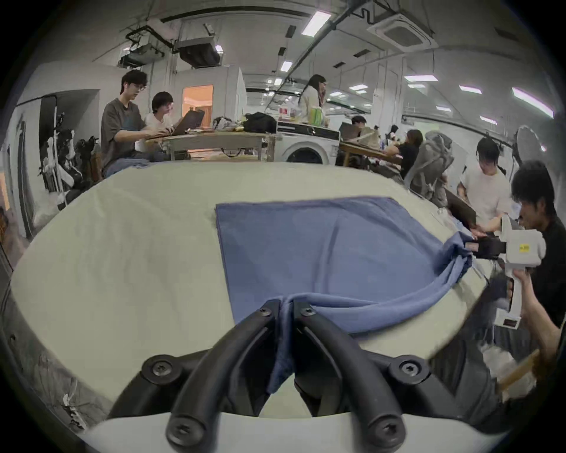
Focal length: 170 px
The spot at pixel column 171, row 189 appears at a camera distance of 477 mm.
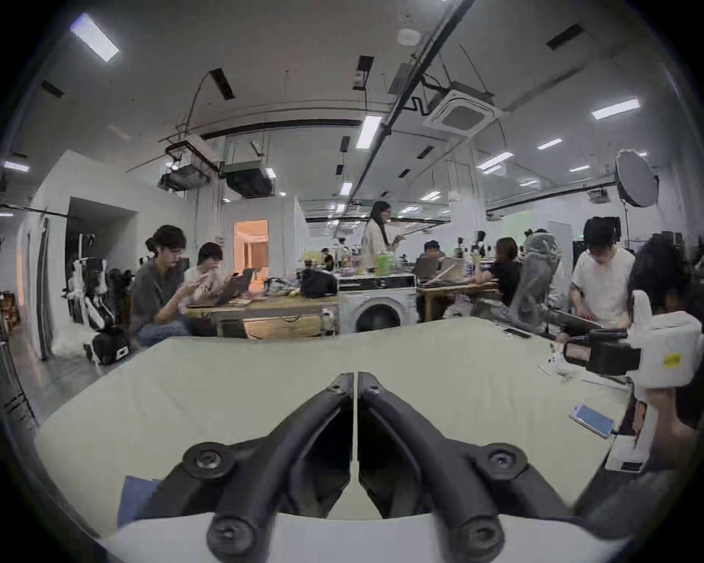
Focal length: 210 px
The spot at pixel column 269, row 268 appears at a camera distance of 6059 mm.
